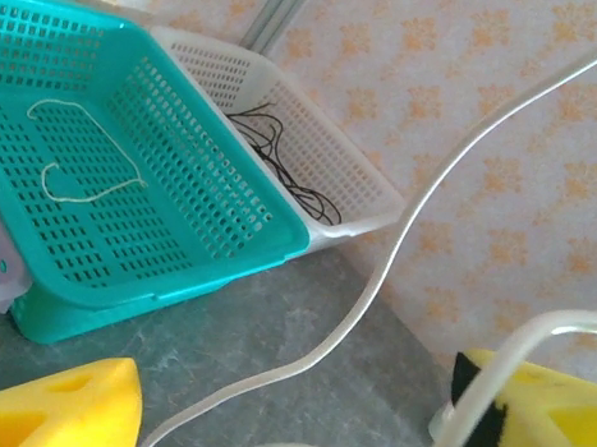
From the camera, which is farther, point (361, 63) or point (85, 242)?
point (361, 63)

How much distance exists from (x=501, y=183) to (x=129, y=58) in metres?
0.486

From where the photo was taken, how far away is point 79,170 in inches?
19.50

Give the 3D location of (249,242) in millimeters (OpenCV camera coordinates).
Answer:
(-47, 17, 489)

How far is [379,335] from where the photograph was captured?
62.9cm

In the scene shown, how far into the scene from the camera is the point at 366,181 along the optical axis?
71.8 cm

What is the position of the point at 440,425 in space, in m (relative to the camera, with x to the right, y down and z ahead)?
(0.150, 0.214, 0.545)

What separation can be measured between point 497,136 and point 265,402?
17.39 inches

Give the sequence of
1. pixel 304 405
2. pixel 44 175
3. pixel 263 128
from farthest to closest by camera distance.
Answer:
pixel 263 128 > pixel 304 405 > pixel 44 175

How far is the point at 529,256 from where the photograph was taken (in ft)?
2.130

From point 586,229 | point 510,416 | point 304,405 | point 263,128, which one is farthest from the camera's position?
point 263,128

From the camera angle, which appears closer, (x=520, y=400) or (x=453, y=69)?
(x=520, y=400)

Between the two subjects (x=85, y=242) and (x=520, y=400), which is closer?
(x=520, y=400)

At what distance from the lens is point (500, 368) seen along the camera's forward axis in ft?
0.268

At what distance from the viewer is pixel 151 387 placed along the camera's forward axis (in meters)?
0.387

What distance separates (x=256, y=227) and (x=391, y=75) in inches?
13.73

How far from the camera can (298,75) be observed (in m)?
0.780

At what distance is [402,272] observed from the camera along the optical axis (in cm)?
74.2

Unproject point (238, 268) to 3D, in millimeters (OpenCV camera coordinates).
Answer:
(-44, 33, 372)

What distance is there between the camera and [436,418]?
56.8 centimetres

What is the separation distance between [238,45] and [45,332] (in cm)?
58.0

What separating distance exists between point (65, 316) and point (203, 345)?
0.517 feet

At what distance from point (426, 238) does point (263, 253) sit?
373mm
